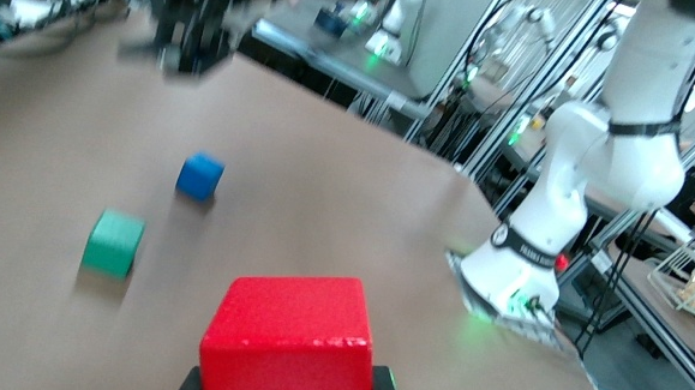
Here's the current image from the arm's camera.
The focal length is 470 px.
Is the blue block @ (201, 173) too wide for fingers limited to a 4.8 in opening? no
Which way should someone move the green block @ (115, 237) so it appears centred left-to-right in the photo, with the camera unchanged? right
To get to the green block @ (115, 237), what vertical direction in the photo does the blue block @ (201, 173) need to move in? down
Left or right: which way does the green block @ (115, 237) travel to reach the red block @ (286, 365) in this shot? right
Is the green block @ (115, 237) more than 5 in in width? no
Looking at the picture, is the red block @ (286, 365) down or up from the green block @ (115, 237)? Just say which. down
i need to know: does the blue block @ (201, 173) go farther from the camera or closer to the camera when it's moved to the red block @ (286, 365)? closer
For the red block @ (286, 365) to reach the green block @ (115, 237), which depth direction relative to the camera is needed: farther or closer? farther
